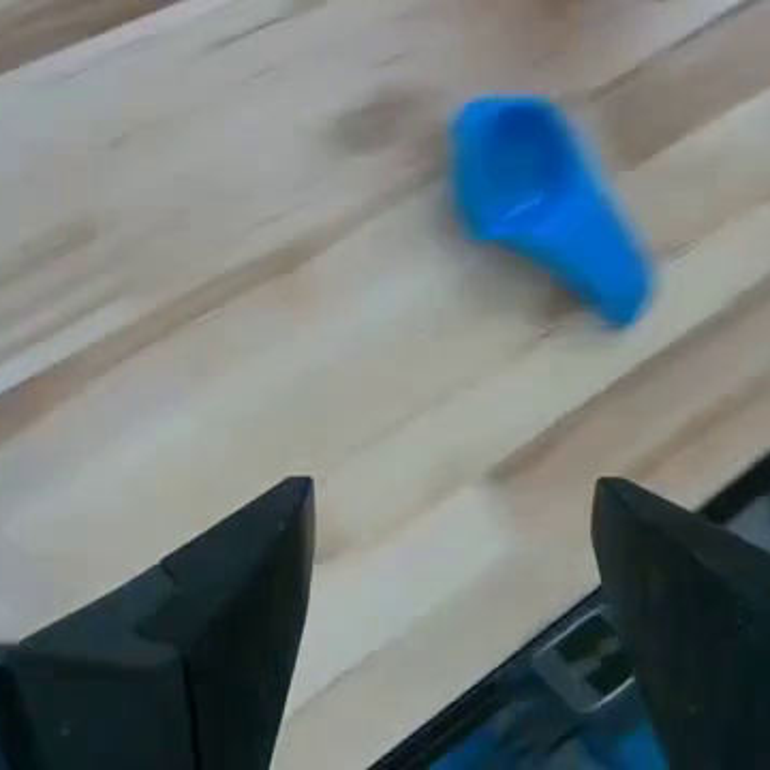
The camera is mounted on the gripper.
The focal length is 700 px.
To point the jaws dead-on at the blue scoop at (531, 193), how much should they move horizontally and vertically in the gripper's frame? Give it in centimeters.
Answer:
right 4.3, up 3.4
